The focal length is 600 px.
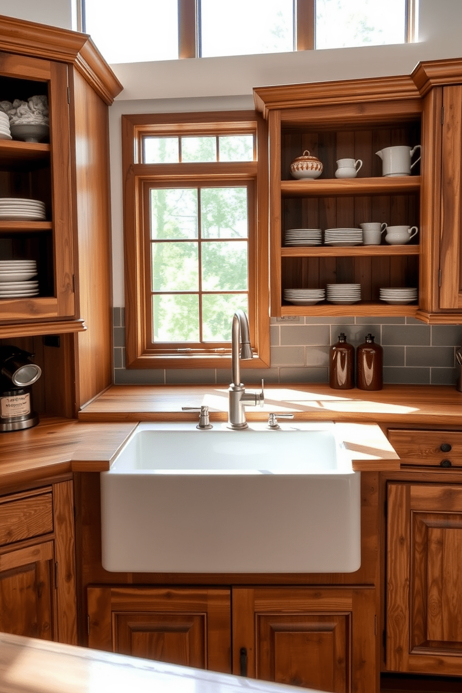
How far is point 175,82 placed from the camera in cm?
274

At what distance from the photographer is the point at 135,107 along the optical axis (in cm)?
280

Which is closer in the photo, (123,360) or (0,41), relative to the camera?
(0,41)

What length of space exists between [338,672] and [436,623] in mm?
522

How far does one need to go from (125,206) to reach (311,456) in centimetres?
147

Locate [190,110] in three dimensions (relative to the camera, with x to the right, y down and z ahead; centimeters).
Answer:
(-19, -110, 278)

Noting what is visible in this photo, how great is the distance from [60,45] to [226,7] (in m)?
1.01

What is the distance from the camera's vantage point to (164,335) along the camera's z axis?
9.74ft

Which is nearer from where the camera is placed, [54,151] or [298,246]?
[54,151]

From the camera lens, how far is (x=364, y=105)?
8.09 ft

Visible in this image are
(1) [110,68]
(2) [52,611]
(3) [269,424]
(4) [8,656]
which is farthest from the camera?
(1) [110,68]

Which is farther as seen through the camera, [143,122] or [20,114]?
[143,122]

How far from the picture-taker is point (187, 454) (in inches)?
88.9

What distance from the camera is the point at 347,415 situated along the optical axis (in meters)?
2.27

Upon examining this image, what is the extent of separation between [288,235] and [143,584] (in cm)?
153

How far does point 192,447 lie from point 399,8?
2.14 m

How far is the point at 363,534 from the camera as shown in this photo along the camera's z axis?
6.18ft

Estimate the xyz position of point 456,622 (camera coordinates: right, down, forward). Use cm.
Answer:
(81, 100, 218)

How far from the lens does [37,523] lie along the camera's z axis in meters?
1.83

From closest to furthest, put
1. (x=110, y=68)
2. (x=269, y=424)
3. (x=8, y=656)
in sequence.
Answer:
(x=8, y=656), (x=269, y=424), (x=110, y=68)

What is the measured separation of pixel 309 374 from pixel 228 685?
2195 mm

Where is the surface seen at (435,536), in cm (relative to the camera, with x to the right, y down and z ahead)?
(73, 68, 216)

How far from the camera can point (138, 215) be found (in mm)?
2879
